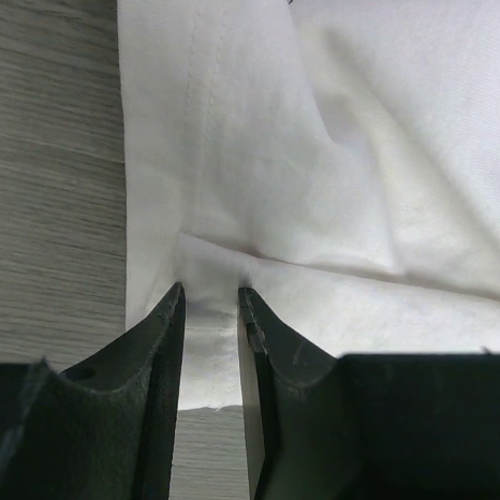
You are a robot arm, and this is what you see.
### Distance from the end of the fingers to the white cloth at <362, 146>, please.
About 7.1 centimetres straight-line.

